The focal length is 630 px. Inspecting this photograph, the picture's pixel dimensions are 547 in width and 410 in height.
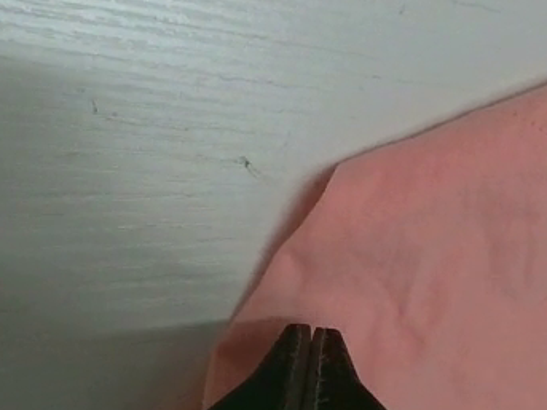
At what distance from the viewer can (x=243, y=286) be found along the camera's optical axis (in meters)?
0.148

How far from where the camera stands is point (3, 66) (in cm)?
12.0

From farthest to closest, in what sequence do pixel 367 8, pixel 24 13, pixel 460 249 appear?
pixel 460 249, pixel 367 8, pixel 24 13

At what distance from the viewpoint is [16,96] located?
0.401ft

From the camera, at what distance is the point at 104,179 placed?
0.131 metres

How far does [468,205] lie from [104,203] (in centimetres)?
9.4

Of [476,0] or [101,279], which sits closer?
[101,279]

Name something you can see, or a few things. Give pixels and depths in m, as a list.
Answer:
- pink sleeve (507,249): 0.177 m

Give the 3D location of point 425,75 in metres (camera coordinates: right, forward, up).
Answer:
(0.038, 0.157, 0.032)

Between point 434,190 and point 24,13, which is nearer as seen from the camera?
point 24,13

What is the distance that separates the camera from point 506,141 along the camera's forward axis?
167 millimetres

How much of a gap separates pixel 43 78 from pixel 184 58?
0.027 m

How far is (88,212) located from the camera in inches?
5.16

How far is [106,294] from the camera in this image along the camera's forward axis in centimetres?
13.5

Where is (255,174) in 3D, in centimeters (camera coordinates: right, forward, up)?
(-0.4, 14.4, 0.7)

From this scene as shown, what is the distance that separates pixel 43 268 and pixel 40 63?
4.0cm

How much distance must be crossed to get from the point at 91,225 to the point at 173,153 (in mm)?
22

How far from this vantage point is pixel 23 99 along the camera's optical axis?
0.123 metres
